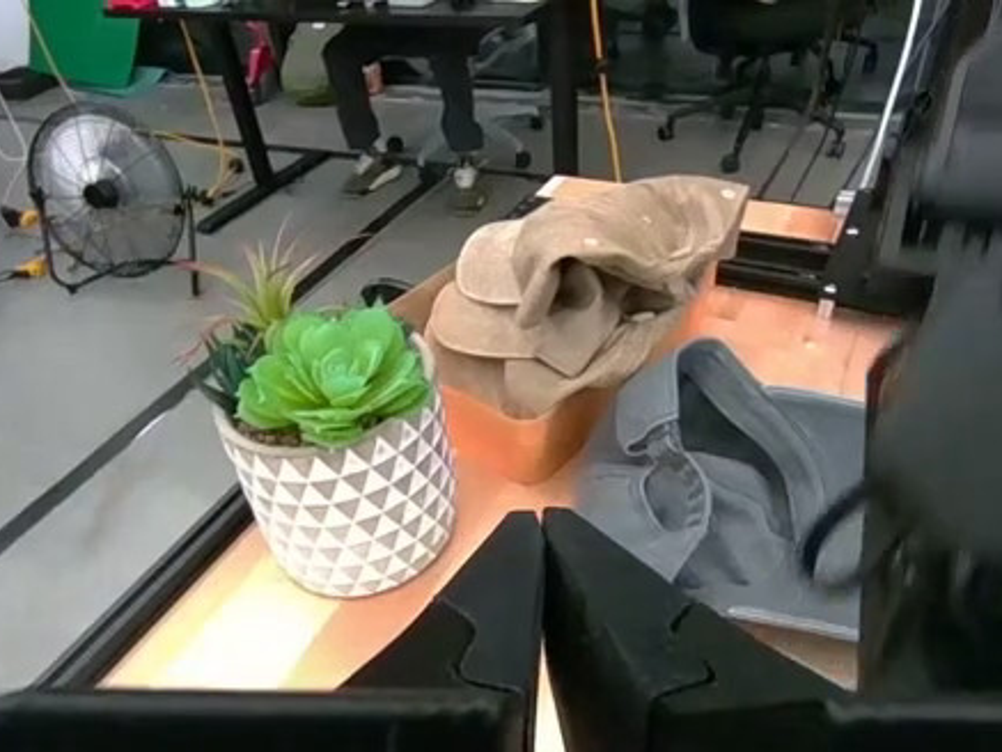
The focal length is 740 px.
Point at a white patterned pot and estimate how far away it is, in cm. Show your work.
Location: (356, 503)
Opposite edges: (250, 505), (453, 490)
Size in the image = √((453 − 250)² + (505 − 490)²) = 204 px
Actual size ≈ 12.3 cm
Depth = focal length × actual size ÷ size in the image = 740 × 12.3 ÷ 204 = 44.6 cm
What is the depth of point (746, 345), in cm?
62.2
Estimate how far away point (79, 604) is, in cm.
159.6
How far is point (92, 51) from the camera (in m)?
4.42
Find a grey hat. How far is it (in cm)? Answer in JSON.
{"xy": [723, 457], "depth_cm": 48.6}
